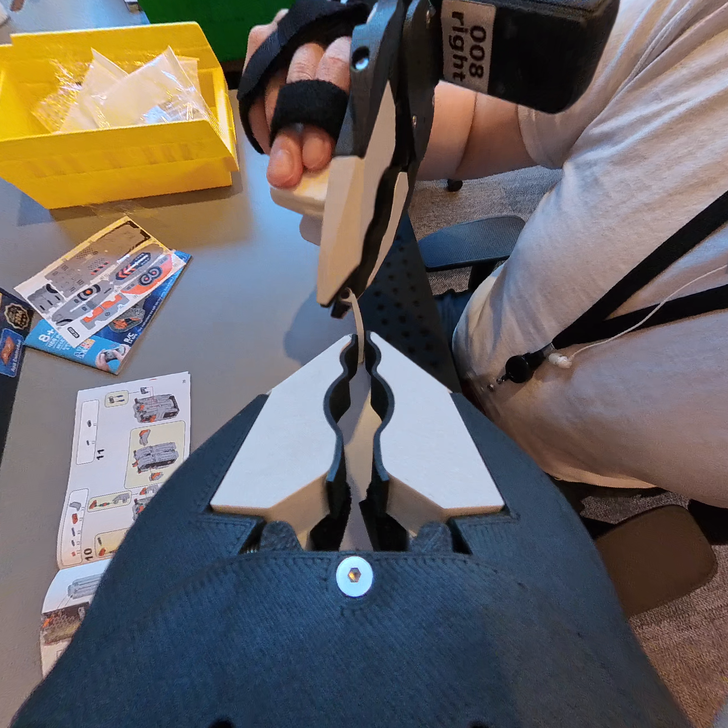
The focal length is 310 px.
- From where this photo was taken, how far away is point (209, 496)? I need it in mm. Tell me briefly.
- It's roughly 67 millimetres from the lens.
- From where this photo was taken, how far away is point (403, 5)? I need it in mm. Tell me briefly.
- It's roughly 133 millimetres from the lens.
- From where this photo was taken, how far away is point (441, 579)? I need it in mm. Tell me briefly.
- It's roughly 49 millimetres from the lens.
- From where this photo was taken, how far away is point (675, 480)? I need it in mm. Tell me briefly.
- It's roughly 256 millimetres from the lens.
